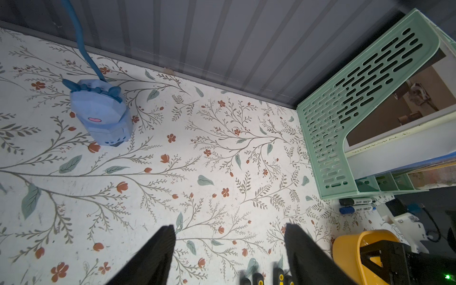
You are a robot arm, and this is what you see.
Compute the left/right, up/down and forward/back components of the move to the mint-green slotted plastic book organiser at column 342, row 102, in the hand frame. Roughly is fine.

26 cm right, 0 cm up, 30 cm forward

Compute the left/right, up/down and forward/back components of the move to the blue animal-shaped gadget at column 97, row 99, in the hand frame. Roughly is fine.

15 cm left, 5 cm up, 12 cm forward

